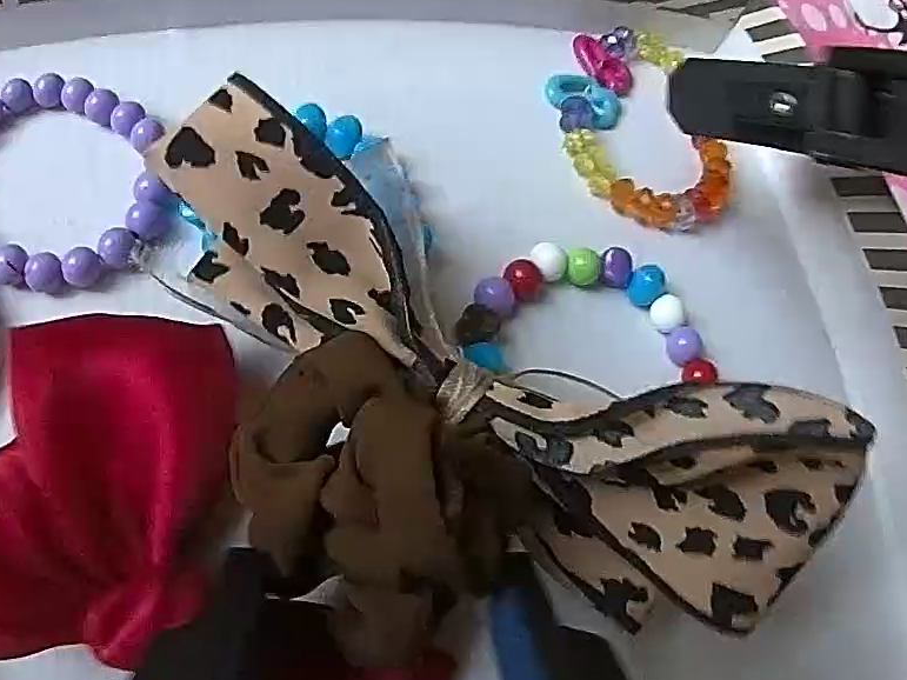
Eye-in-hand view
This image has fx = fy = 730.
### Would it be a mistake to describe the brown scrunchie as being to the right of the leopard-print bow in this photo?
yes

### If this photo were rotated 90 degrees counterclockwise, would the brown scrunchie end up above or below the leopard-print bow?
below

